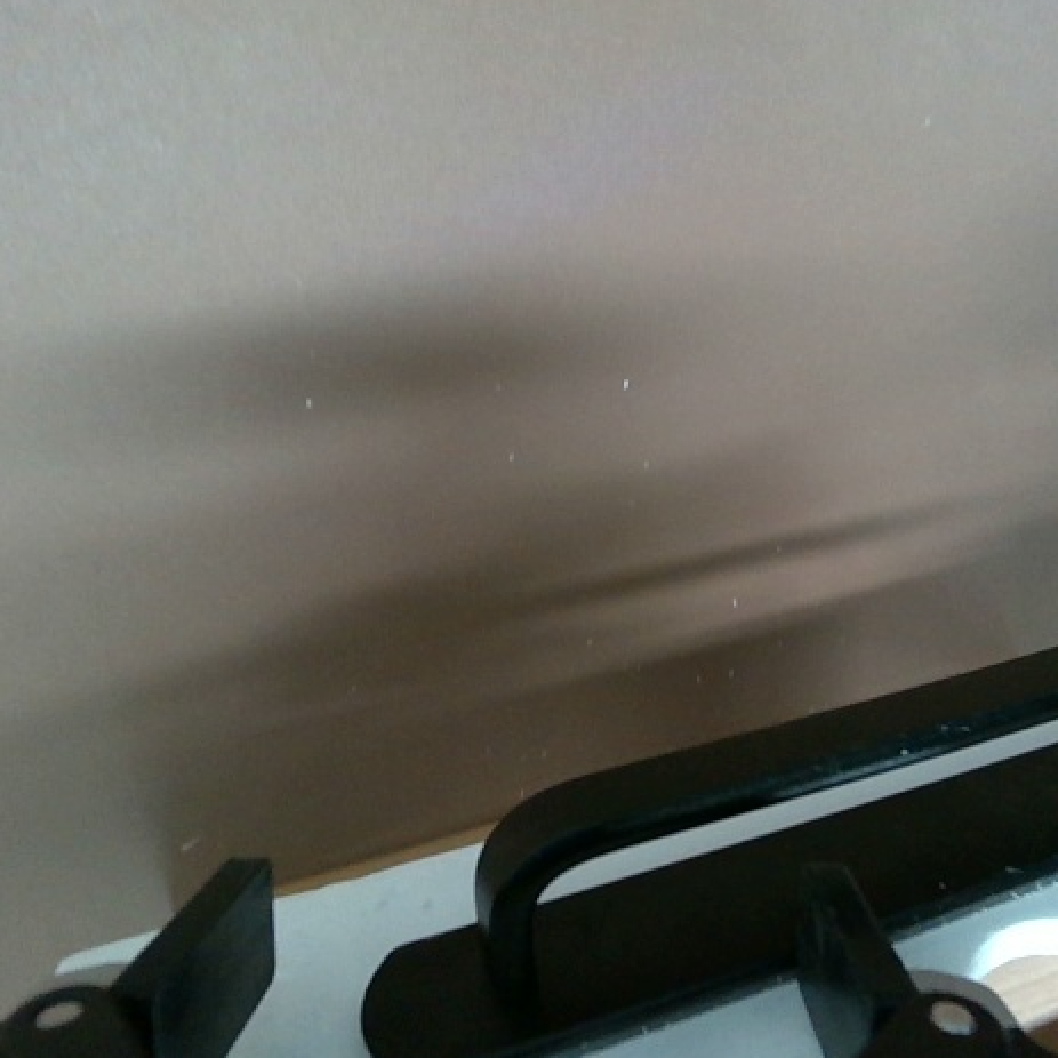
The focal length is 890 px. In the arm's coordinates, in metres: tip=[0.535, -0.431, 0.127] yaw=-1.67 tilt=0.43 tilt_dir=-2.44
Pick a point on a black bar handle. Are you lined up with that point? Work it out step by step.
Black bar handle: at (880, 741)
Going straight down, the gripper lands at: (536, 881)
Gap right in the image ≈ 0.070 m
Gap up in the image ≈ 0.018 m
Image right, in the arm's axes = (cos(yaw), sin(yaw)) = (cos(-1.67), sin(-1.67)) = (-0.099, -0.995)
Image up, in the arm's axes = (-sin(yaw), cos(yaw)) = (0.995, -0.099)
Move = gap right × image right + gap up × image up = 0.070 × (-0.099, -0.995) + 0.018 × (0.995, -0.099) = (0.011, -0.071) m
Goal = tip + move = (0.535, -0.431) + (0.011, -0.071) = (0.546, -0.502) m
Length of the move = √(0.011² + (-0.071)²) = 0.072 m
Lined up (within 0.02 m)? 0.072 ≥ 0.02, so no
